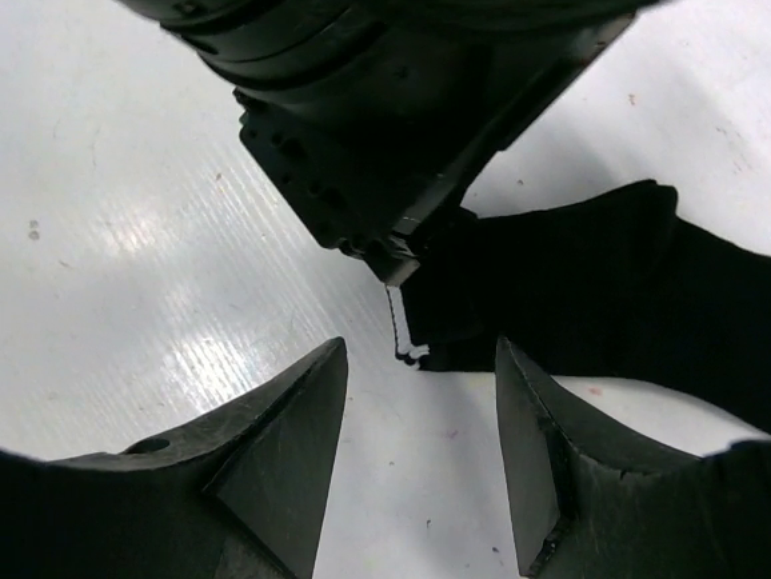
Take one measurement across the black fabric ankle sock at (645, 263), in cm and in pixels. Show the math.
Physical size ≈ 8.9 cm
Edge pixels: (624, 376), (660, 186)
Size in pixels = √((660 − 624)² + (376 − 186)²) = 193 px
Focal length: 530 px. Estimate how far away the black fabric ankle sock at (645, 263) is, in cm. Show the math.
Depth = focal length × physical size ÷ size in pixels = 530 × 8.9 ÷ 193 = 24.4 cm
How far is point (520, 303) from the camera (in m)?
0.239
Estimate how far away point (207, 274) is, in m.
0.236
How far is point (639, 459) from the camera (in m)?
0.068
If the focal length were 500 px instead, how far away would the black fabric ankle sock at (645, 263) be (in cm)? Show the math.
Depth = focal length × physical size ÷ size in pixels = 500 × 8.9 ÷ 193 = 23.1 cm
